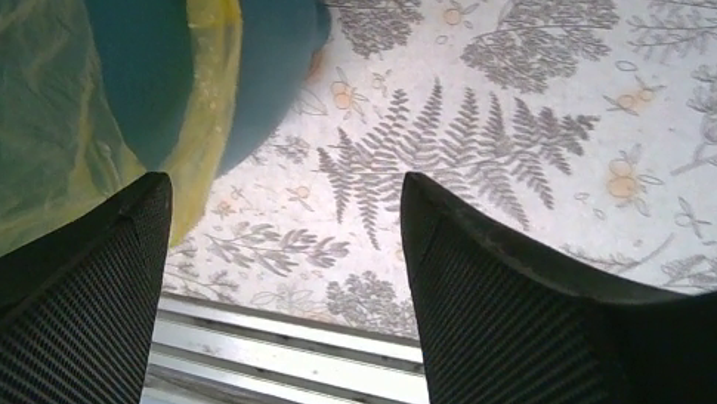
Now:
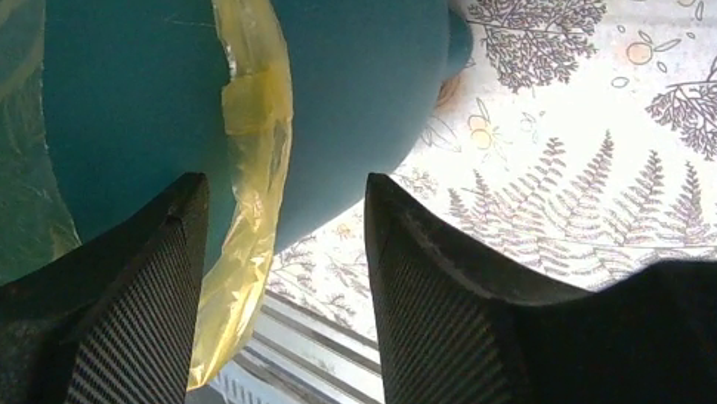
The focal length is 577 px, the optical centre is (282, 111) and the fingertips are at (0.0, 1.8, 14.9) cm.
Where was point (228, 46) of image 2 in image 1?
out of view
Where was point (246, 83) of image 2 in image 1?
out of view
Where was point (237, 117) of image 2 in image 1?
[198, 13]
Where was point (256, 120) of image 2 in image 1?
[213, 16]
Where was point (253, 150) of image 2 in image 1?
[212, 39]
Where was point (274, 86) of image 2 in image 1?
out of view
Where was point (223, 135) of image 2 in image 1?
[187, 34]
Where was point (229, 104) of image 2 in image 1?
[192, 2]
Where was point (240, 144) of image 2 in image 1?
[200, 37]
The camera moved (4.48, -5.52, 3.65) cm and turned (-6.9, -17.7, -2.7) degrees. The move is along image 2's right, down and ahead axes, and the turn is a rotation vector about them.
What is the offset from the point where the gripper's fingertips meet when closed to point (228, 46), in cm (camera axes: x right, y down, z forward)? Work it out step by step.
Same point in image 1: out of view, so can't triangulate
Depth by eye ≈ 14.2 cm
Right of the camera = (x - centre x) * depth / focal length = (228 - 282) * 14.2 / 577 = -1.3 cm
Down from the camera = (y - centre y) * depth / focal length = (46 - 111) * 14.2 / 577 = -1.6 cm
From the fingertips = (right, down, depth) - fingertips = (-1.3, -1.6, 14.2) - (0.0, 1.8, 14.9) = (-1.3, -3.4, -0.7) cm
Between the fingers? no
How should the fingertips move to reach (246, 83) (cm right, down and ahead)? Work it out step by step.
Same point in image 1: out of view, so can't triangulate
Depth by eye ≈ 14.4 cm
Right of the camera = (x - centre x) * depth / focal length = (246 - 282) * 14.4 / 577 = -0.9 cm
Down from the camera = (y - centre y) * depth / focal length = (83 - 111) * 14.4 / 577 = -0.7 cm
From the fingertips = (right, down, depth) - fingertips = (-0.9, -0.7, 14.4) - (0.0, 1.8, 14.9) = (-0.9, -2.5, -0.5) cm
Between the fingers? no
